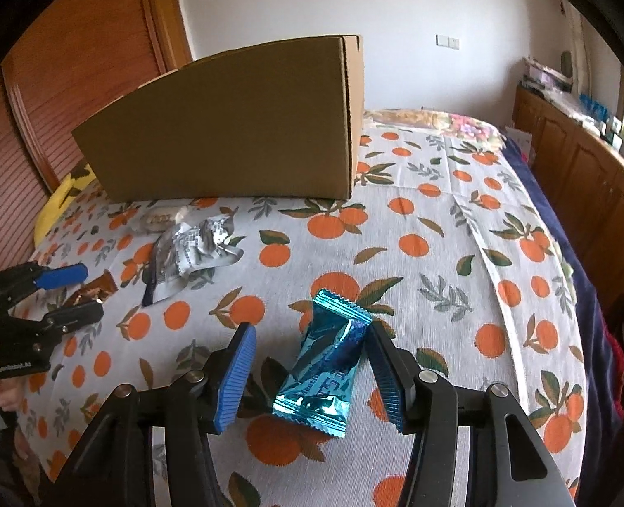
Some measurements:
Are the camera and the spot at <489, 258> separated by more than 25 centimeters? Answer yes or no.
no
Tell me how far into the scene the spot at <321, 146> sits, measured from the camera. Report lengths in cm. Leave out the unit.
16.0
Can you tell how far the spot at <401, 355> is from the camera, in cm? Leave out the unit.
8.4
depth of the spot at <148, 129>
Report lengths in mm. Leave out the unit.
162
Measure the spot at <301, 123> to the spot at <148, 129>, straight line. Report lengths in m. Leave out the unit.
0.132
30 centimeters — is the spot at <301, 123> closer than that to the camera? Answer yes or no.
yes
